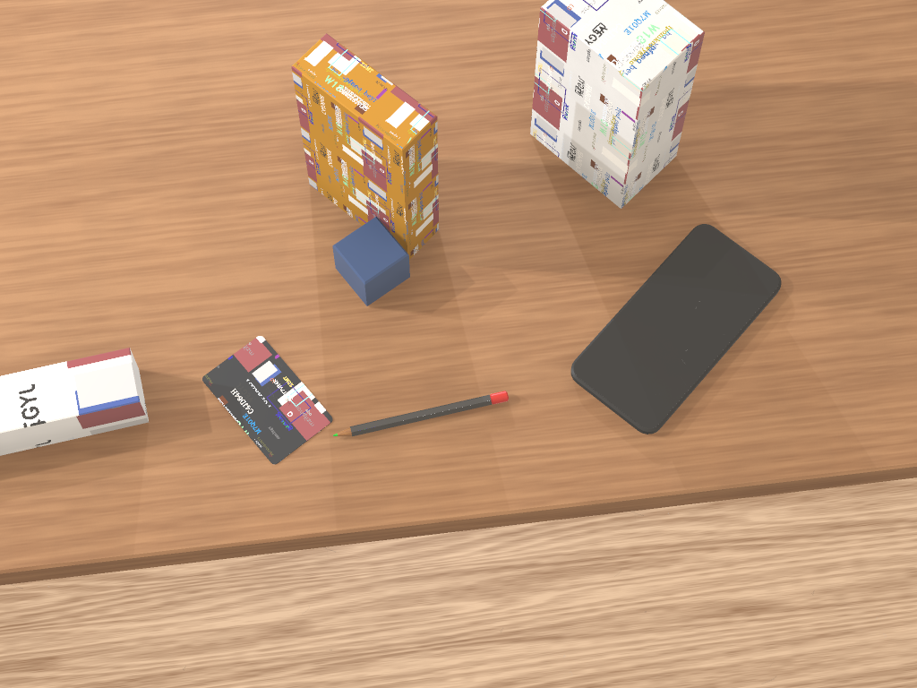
distance the pencil @ (424, 414) to the card @ (267, 399): 0.11 metres
the card @ (267, 399) distance from viewpoint: 1.26 metres
distance from the box @ (368, 143) to the spot at pixel (389, 252): 0.10 metres
measured distance the spot at pixel (348, 261) to the spot at pixel (51, 294): 0.22 metres
3D dist the spot at pixel (115, 393) to the spot at pixel (626, 445): 0.36 metres
range the spot at pixel (777, 285) to the spot at pixel (863, 188): 0.11 metres
